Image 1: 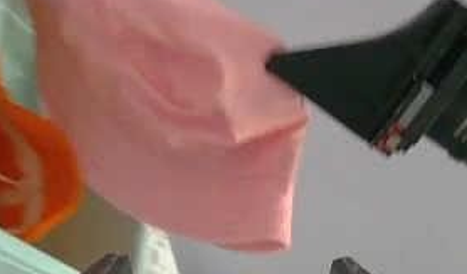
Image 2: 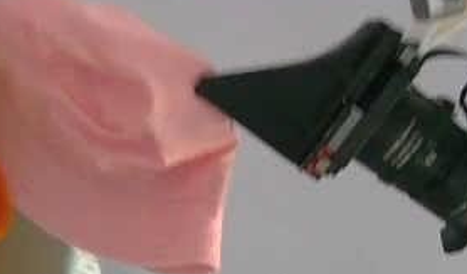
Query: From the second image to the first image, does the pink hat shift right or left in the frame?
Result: Right.
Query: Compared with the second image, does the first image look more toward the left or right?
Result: Left.
